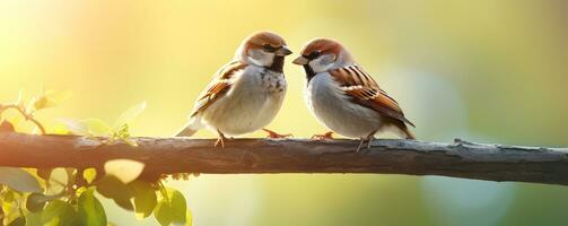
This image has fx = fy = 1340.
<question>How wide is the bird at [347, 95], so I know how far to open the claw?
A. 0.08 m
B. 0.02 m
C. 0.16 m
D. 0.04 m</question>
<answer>A</answer>
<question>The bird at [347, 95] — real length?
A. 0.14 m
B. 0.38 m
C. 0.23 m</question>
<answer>A</answer>
